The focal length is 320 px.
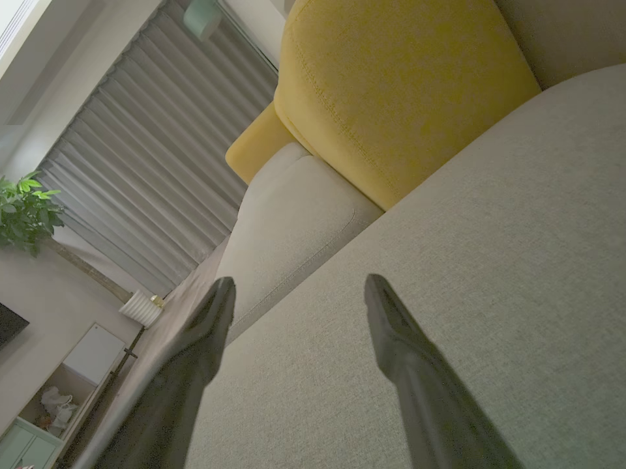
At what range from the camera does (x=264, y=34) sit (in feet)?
8.222

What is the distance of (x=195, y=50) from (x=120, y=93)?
0.925 meters

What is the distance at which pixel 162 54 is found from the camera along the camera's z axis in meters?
3.342

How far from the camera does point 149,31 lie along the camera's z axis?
3267 millimetres

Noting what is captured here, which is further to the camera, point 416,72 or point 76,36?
point 76,36

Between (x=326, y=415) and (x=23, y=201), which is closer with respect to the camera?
(x=326, y=415)

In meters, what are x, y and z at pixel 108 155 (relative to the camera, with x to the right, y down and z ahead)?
(-2.316, -0.900, 3.566)

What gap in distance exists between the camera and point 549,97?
1.339 ft

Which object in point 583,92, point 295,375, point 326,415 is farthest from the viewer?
point 583,92

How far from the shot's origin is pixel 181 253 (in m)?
4.011

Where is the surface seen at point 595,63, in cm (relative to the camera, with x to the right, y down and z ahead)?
(38.5, -23.3, 45.6)

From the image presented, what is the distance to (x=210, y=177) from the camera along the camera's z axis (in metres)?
3.779

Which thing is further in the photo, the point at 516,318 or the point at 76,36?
the point at 76,36

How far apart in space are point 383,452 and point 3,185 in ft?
13.614

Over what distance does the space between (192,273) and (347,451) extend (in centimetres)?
400.0

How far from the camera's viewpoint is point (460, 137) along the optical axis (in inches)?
21.52

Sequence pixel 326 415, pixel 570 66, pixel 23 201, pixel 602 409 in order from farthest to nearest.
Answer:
pixel 23 201, pixel 570 66, pixel 326 415, pixel 602 409

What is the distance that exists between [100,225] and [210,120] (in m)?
1.863

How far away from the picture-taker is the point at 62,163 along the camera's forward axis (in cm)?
352.7

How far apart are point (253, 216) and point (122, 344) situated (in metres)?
2.292

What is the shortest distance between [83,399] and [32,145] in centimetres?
284.8

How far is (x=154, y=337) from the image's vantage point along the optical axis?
9.375 ft

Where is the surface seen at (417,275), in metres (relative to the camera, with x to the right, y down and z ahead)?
(0.095, 0.039, 0.299)
